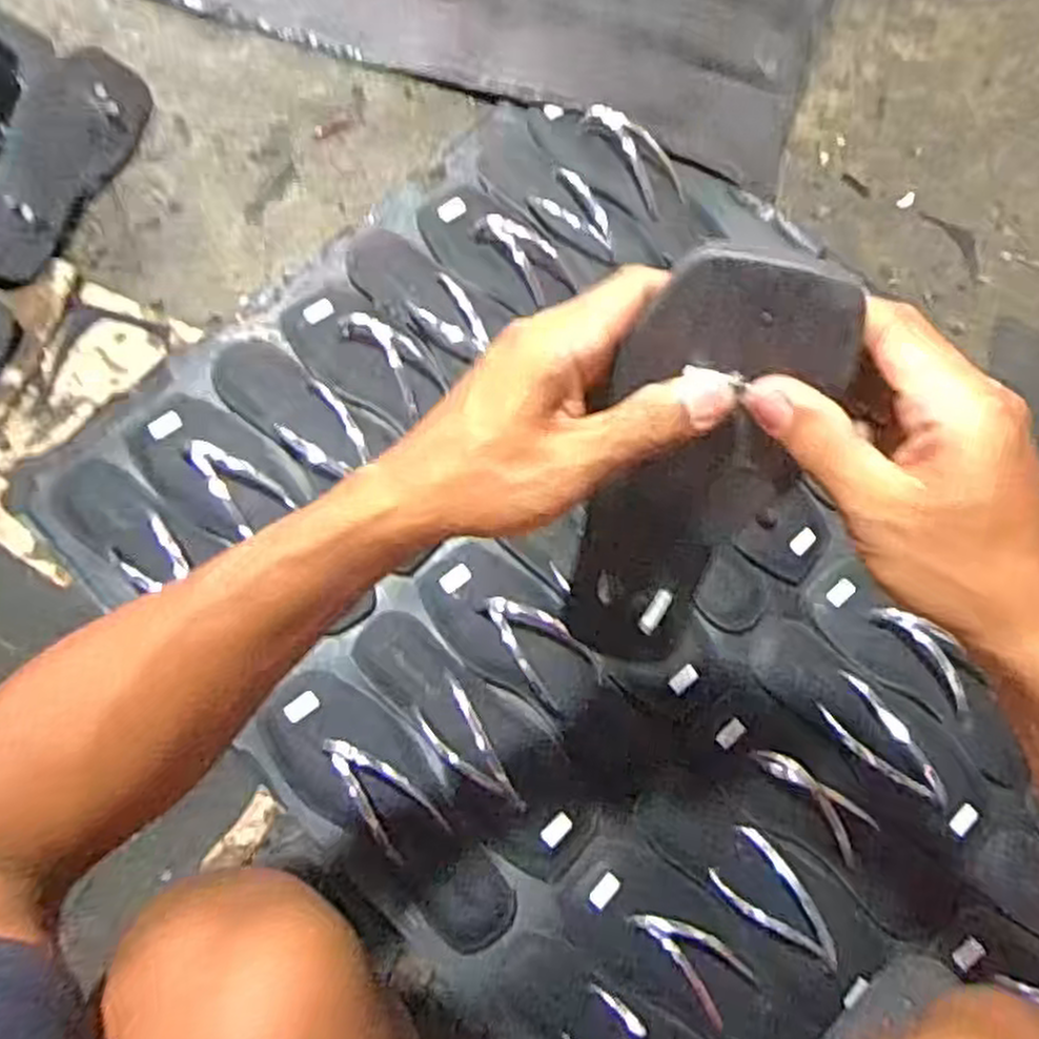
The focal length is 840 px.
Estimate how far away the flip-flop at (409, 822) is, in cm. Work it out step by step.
Endpoints: (278, 694), (514, 917)
True size ≈ 25.5 cm
Apparent size = √((514 - 278)² + (917 - 694)²) = 325 px
Distance from the camera = focal length × true size / apparent size = 840 × 25.5 / 325 = 65.9 cm
